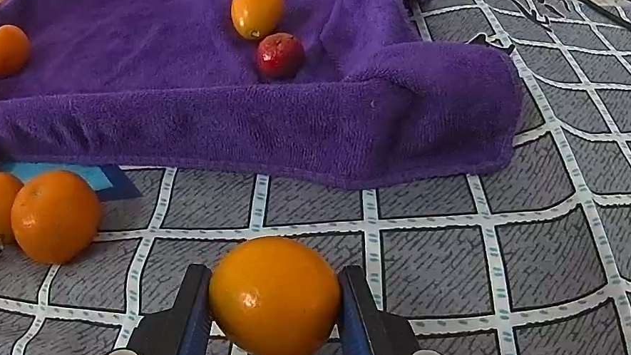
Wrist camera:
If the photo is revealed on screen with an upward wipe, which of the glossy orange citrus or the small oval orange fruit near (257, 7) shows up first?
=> The glossy orange citrus.
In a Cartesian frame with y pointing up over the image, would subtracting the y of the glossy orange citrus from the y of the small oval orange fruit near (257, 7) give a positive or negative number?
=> Positive.
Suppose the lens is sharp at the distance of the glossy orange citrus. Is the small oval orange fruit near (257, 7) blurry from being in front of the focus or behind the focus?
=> Behind the focus.
